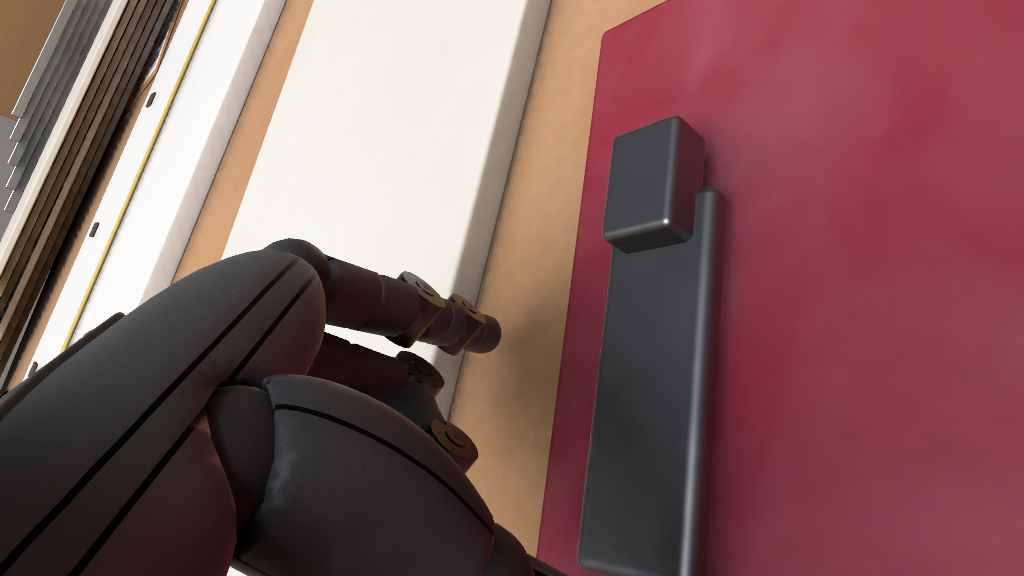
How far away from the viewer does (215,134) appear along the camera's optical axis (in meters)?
0.52

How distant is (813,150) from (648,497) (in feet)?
0.28

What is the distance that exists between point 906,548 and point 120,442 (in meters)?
0.12

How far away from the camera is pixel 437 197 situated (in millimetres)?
242

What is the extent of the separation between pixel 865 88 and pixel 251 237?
1.056 ft

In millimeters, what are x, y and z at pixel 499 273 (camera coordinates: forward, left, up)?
(223, 4, 5)

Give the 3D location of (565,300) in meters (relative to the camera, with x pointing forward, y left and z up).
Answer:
(0.196, -0.016, -0.004)

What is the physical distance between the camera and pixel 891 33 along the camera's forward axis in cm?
14.3

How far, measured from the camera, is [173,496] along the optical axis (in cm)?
6.4

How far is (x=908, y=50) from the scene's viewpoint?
0.455 ft

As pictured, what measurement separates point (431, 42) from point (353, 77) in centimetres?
7.1

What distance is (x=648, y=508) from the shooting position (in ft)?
0.45

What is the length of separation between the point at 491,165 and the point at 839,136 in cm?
11.9

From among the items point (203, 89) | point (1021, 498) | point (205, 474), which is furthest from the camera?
point (203, 89)

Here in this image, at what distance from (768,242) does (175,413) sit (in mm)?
123

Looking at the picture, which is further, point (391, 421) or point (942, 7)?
point (942, 7)

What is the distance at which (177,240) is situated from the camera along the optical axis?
0.51 metres

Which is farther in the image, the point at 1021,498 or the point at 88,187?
the point at 88,187

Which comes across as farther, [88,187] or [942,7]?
[88,187]

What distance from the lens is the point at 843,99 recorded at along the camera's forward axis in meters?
0.15

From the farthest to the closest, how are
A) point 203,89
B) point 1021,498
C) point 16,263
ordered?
point 16,263, point 203,89, point 1021,498

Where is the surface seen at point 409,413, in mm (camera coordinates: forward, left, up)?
(140, 22, -27)

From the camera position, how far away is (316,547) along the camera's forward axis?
0.245 feet
